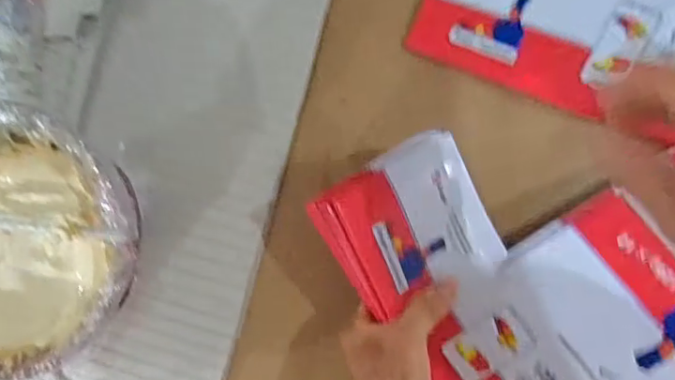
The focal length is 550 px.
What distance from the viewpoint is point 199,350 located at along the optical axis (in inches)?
17.56

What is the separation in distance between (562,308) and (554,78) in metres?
0.181

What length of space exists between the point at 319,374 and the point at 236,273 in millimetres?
111

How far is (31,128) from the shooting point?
1.209 ft

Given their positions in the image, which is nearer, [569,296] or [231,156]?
[569,296]

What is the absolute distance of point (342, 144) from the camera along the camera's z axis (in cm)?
47.9

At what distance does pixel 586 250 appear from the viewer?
17.29 inches

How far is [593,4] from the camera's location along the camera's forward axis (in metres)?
0.469

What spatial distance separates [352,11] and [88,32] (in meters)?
0.229

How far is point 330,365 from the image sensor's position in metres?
0.453

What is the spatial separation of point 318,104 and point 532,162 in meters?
0.180

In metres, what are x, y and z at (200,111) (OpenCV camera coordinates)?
(-0.120, -0.067, 0.472)

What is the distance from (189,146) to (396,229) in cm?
19.1

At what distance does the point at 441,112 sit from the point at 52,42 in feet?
1.107

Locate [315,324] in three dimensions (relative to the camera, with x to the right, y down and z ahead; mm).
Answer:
(-20, 115, 461)

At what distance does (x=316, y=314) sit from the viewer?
462 millimetres

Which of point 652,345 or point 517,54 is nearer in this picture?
point 652,345

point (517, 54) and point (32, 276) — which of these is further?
point (517, 54)

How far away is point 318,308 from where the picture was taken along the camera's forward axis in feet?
1.516

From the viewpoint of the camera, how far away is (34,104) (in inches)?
14.85

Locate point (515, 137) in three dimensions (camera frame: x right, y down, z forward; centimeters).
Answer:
(13.9, -4.0, 47.5)
